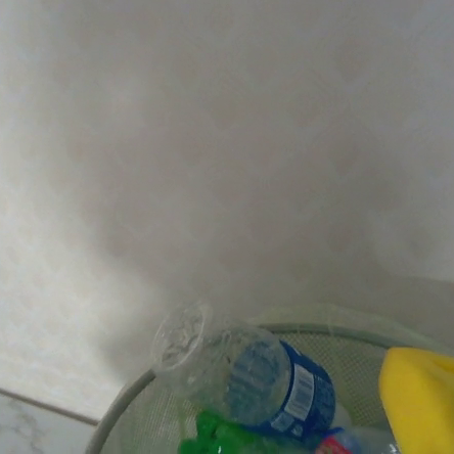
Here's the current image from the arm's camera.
- Tell me how the hand must move, in its own frame, to be at the blue label near [258, 371]. In mm, please. Roughly is fine. Leave out the unit. Count right and up and forward as positive.
= 48, -129, 122
